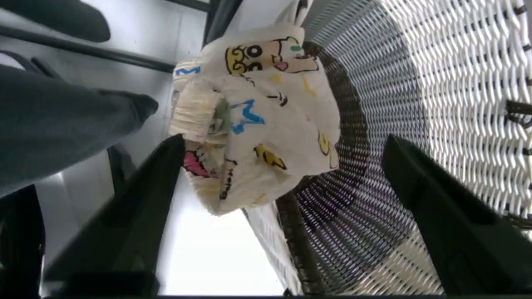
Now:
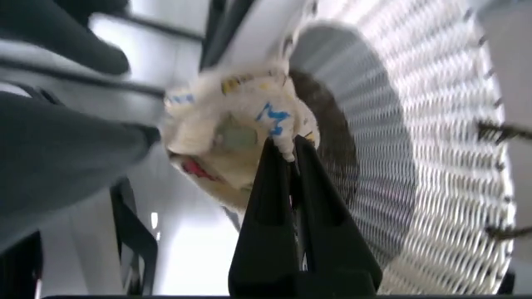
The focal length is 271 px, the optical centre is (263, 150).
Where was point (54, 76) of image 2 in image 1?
[50, 46]
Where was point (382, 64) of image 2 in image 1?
[401, 33]
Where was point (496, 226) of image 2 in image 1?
[517, 214]
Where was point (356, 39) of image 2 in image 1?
[375, 5]
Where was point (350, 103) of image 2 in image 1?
[364, 78]
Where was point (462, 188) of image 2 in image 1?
[481, 174]
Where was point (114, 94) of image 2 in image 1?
[116, 67]
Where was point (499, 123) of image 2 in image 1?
[531, 105]
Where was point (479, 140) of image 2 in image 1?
[506, 123]
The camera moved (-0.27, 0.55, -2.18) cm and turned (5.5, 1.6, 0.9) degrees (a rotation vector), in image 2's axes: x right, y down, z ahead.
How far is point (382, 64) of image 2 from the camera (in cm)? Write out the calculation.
Match in image 1: (401, 33)
Lens distortion: small
Corrected for the turn = (401, 33) rotated by (-5.5, -1.6, -0.9) degrees = (385, 62)
Disparity in x = 385 - 382 = 3 px, too small to triangulate
Depth by eye ≈ 40.3 cm
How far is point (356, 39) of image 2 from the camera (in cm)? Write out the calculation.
Match in image 1: (375, 5)
Lens distortion: small
Corrected for the turn = (375, 5) rotated by (-5.5, -1.6, -0.9) degrees = (360, 37)
Disparity in x = 360 - 356 = 4 px, too small to triangulate
Depth by eye ≈ 40.6 cm
